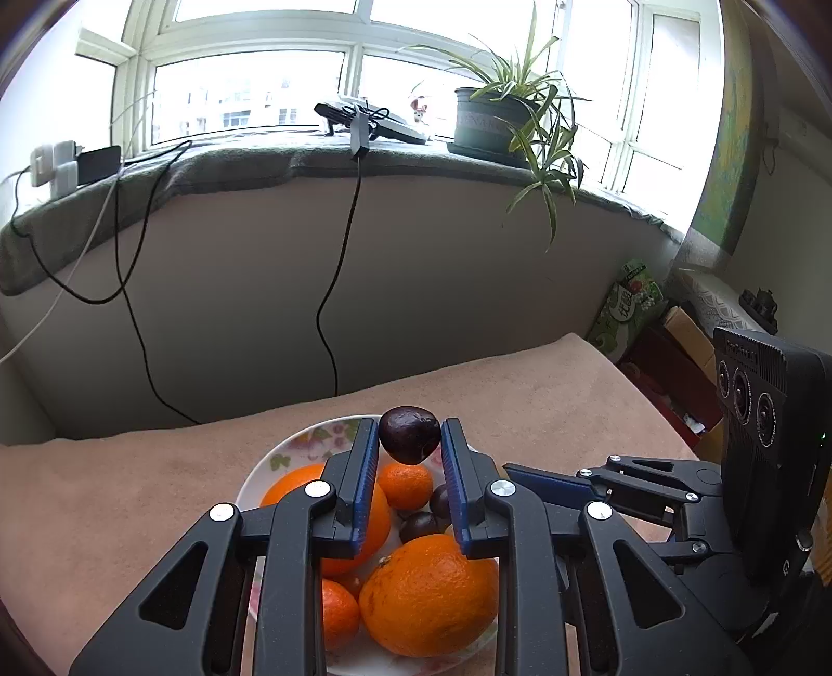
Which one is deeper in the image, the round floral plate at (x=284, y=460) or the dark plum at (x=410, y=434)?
the round floral plate

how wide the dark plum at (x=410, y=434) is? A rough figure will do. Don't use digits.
two centimetres

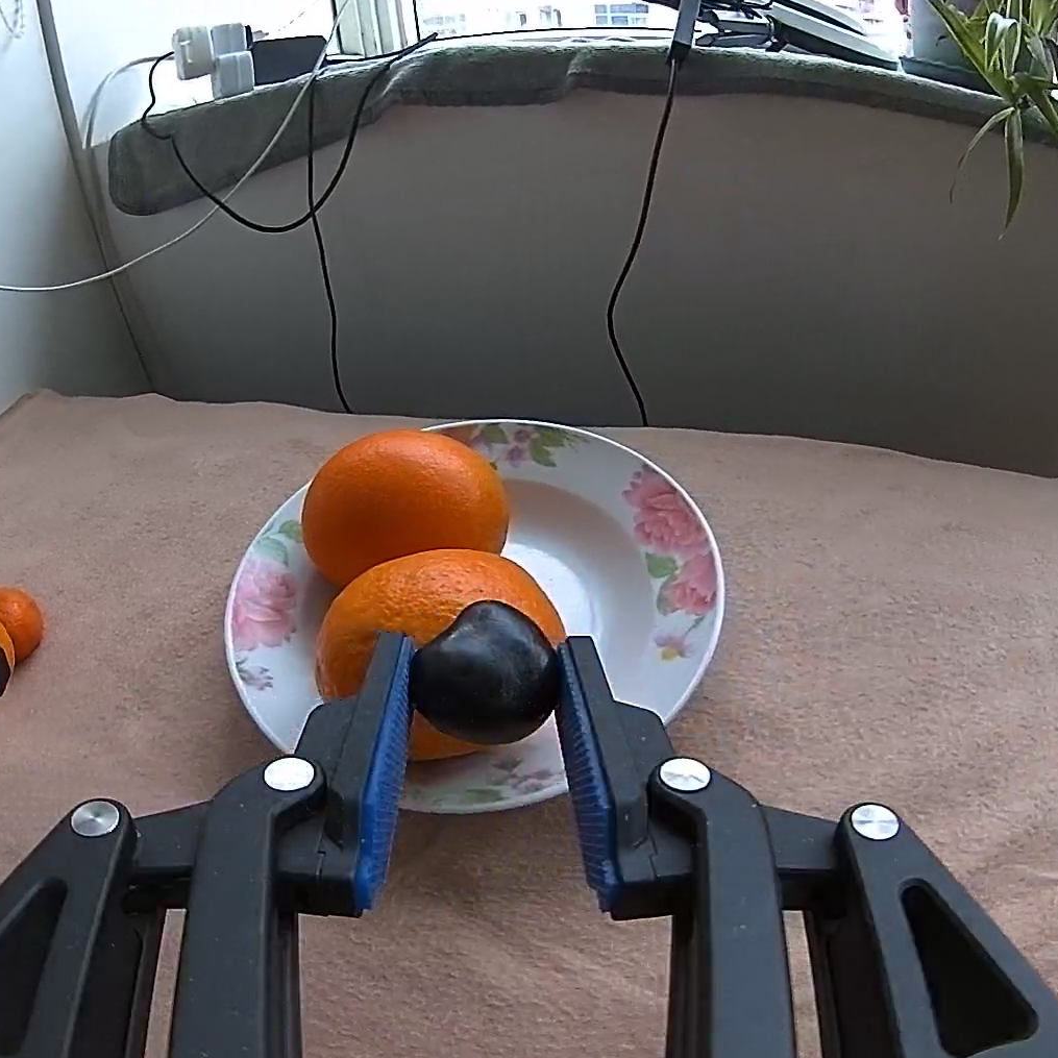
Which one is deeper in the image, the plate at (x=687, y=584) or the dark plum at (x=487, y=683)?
the plate

